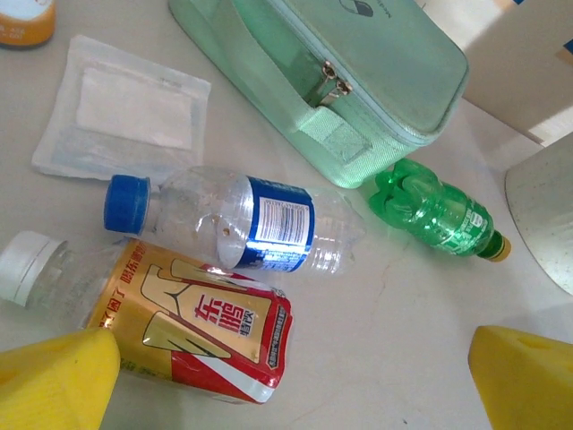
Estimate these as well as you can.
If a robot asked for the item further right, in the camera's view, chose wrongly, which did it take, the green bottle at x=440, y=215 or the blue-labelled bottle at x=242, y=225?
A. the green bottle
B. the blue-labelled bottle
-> B
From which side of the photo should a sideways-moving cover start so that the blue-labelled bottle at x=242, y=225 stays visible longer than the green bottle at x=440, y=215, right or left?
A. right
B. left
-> A
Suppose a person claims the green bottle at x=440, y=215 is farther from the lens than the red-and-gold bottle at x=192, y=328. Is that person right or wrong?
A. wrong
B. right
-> B
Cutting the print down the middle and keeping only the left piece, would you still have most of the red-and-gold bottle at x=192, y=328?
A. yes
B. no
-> A
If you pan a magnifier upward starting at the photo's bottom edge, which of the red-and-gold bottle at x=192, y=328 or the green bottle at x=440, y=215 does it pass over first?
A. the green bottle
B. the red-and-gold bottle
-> B
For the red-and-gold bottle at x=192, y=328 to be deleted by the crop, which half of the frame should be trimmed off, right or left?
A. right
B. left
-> B
